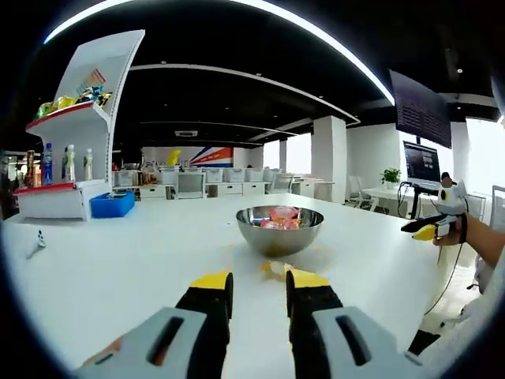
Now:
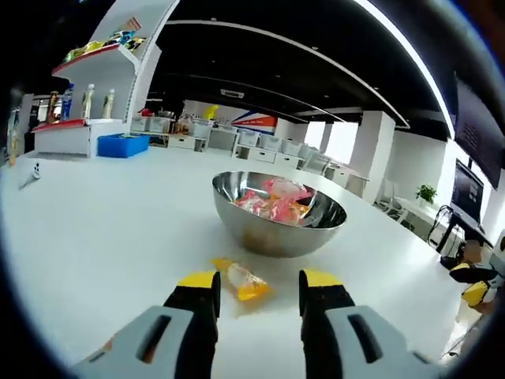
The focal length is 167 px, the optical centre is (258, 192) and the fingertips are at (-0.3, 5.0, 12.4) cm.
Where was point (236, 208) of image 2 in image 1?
[261, 229]
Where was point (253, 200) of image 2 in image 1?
[270, 223]
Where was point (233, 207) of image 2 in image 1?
[258, 229]
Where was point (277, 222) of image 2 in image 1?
[289, 230]
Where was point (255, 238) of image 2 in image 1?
[277, 244]
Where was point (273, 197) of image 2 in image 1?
[278, 219]
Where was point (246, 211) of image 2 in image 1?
[269, 229]
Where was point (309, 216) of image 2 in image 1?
[301, 224]
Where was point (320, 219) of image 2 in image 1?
[309, 223]
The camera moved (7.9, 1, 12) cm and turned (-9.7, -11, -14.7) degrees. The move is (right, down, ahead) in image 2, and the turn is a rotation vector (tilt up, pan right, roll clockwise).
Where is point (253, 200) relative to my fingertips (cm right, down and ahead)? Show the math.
In image 1: (270, 223)
Lens distortion: small
With the camera's turn undone = (270, 223) rotated by (9.7, 11, 14.7) degrees = (297, 201)
Shift in x = 297 - 253 = 44 px
Pixels from centre = 297 - 258 = 39 px
Depth = (focal length * move right - pixels from centre * move ahead) / shift = (167 * 7.9 - 39 * 12) / 44 = (1319.3 - 468) / 44 = 851.3 / 44 = 19.3 cm
Right of the camera = (x - centre x) * depth / focal length = (253 - 258) * 19.3 / 167 = -0.6 cm
Down from the camera = (y - centre y) * depth / focal length = (200 - 192) * 19.3 / 167 = 0.9 cm
Offset = (right, down, depth) - fingertips = (-0.6, 0.9, 19.3) - (-0.3, 5.0, 12.4) = (-0.3, -4.1, 6.9) cm
Between the fingers? no
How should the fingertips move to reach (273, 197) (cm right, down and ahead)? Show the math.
In image 1: (278, 219)
Lens distortion: small
With the camera's turn undone = (278, 219) rotated by (9.7, 11, 14.7) degrees = (307, 200)
Shift in x = 307 - 273 = 34 px
Pixels from centre = 307 - 258 = 49 px
Depth = (focal length * move right - pixels from centre * move ahead) / shift = (167 * 7.9 - 49 * 12) / 34 = (1319.3 - 588) / 34 = 731.3 / 34 = 21.5 cm
Right of the camera = (x - centre x) * depth / focal length = (273 - 258) * 21.5 / 167 = 1.9 cm
Down from the camera = (y - centre y) * depth / focal length = (197 - 192) * 21.5 / 167 = 0.6 cm
Offset = (right, down, depth) - fingertips = (1.9, 0.6, 21.5) - (-0.3, 5.0, 12.4) = (2.2, -4.4, 9.1) cm
Between the fingers? no
